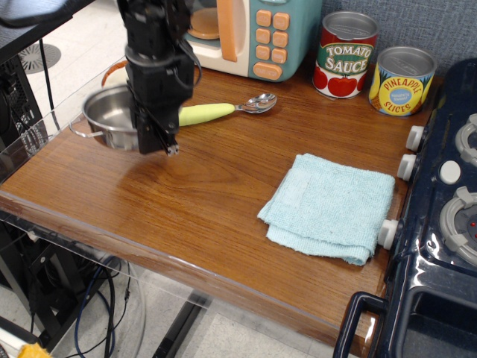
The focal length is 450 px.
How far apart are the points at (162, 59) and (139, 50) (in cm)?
1.8
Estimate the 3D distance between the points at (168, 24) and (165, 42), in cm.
2.2
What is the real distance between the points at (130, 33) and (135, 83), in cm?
5.3
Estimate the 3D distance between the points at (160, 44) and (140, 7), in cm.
3.0
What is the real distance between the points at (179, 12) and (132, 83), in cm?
9.0
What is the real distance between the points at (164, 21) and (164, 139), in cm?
9.9
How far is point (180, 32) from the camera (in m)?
0.356
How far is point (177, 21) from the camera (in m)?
0.341
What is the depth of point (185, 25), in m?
0.362
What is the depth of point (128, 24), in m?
0.342
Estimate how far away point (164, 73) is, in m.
0.373
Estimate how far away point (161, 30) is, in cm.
34.0
